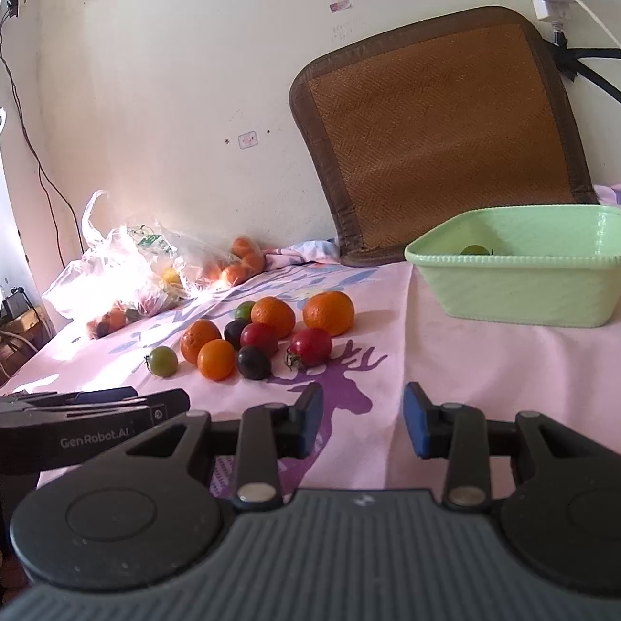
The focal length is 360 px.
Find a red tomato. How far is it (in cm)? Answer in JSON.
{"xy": [310, 347], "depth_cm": 23.6}
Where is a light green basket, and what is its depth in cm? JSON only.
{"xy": [559, 266], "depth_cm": 17.9}
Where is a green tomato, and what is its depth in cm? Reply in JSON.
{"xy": [161, 361], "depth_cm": 27.0}
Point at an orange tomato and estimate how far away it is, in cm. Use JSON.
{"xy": [203, 330], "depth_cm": 27.2}
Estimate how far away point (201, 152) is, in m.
0.52
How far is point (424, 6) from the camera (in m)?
0.36
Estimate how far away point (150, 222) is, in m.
0.52
